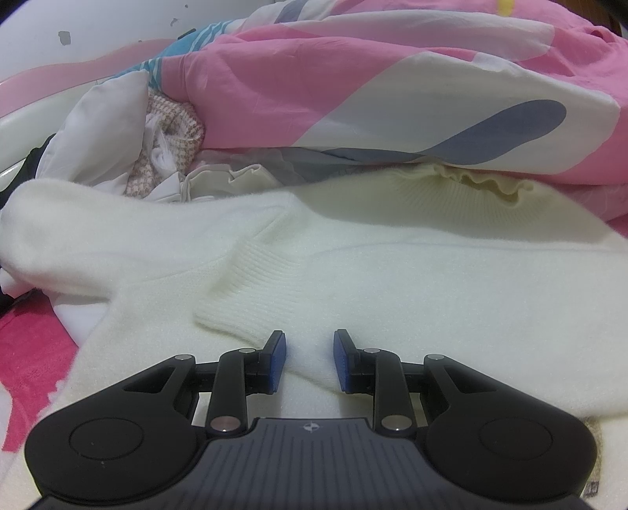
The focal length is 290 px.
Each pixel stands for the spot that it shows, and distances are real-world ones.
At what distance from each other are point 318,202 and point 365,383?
217 millimetres

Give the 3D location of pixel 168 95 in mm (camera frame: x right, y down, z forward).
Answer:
(-223, -272, 358)

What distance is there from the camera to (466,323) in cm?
13.3

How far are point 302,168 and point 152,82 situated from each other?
31.9 cm

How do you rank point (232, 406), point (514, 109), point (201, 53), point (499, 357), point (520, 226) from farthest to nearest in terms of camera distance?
point (201, 53)
point (520, 226)
point (514, 109)
point (499, 357)
point (232, 406)

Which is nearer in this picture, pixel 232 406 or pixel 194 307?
pixel 232 406

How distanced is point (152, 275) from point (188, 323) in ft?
0.148

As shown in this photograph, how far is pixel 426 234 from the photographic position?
0.230 m

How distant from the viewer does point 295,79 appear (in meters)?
0.222

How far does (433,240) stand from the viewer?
221 millimetres

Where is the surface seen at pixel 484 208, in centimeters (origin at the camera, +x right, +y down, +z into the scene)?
(15.6, -5.6, 22.9)

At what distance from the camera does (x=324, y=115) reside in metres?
0.231

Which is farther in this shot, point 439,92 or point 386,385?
point 439,92

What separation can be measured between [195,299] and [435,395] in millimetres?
144

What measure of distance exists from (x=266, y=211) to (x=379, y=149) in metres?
0.115

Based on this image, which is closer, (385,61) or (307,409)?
(307,409)

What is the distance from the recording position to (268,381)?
9.1 cm

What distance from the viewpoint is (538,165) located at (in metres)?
0.186

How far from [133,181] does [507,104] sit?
41.2 centimetres

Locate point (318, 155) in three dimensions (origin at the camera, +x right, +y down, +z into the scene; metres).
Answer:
(0.006, -0.114, 0.279)

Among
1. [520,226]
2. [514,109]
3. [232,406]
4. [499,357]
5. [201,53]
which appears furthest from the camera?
[201,53]

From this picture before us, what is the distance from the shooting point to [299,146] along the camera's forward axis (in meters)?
0.258

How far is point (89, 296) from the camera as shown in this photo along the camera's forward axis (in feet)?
0.542
